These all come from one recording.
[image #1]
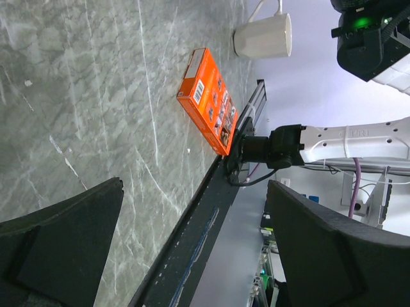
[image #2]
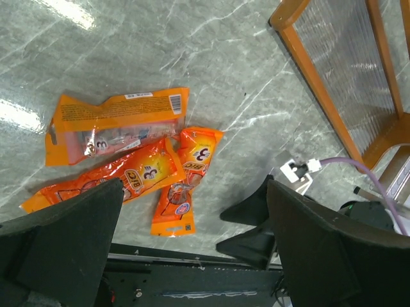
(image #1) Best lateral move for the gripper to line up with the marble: left.
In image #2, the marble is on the left.
